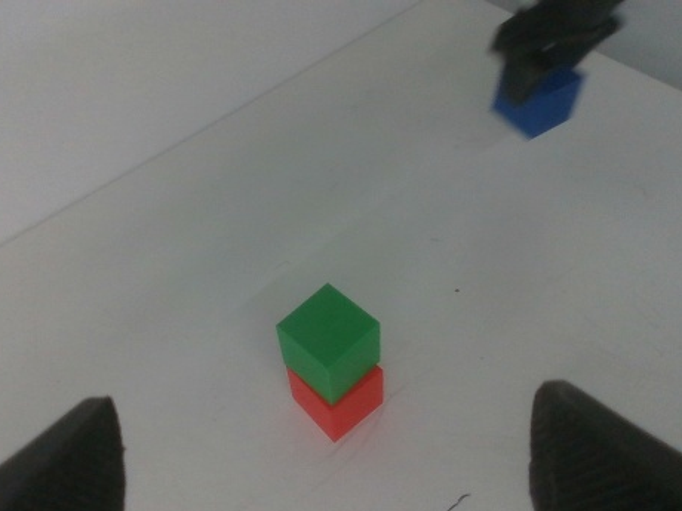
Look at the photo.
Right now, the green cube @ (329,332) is 33.1 cm from the gripper tips.
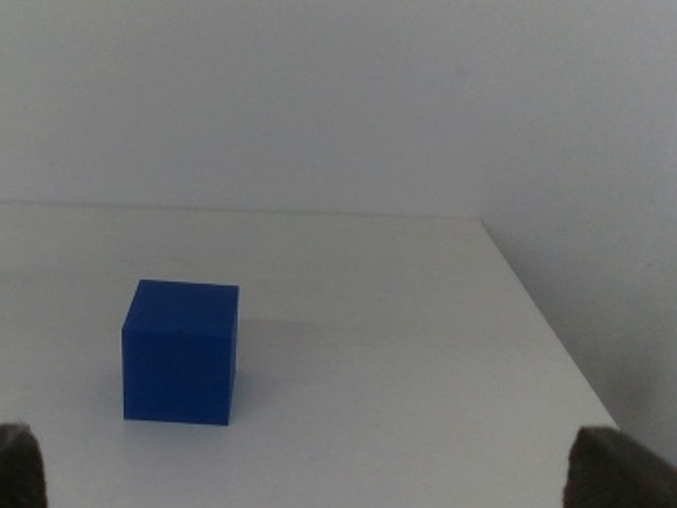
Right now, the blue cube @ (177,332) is 27.8 cm from the gripper tips.
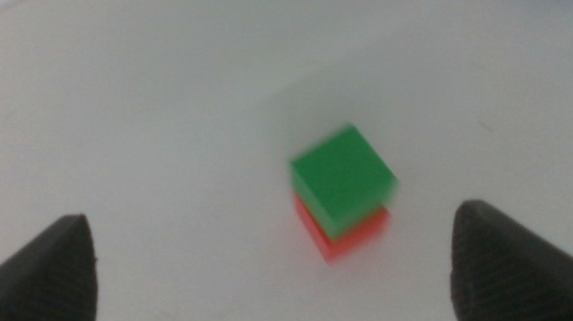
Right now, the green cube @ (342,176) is 25.7 cm from the gripper tips.
